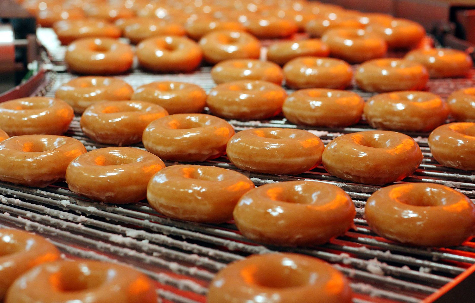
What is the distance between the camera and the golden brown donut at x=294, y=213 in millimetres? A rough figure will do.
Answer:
The distance between the lens and the golden brown donut at x=294, y=213 is 516 mm.
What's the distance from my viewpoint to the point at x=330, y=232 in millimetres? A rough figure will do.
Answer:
The estimated depth of the point at x=330, y=232 from the camera is 524 mm.
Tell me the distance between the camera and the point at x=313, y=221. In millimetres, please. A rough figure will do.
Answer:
From the viewpoint of this photo, the point at x=313, y=221 is 515 mm away.
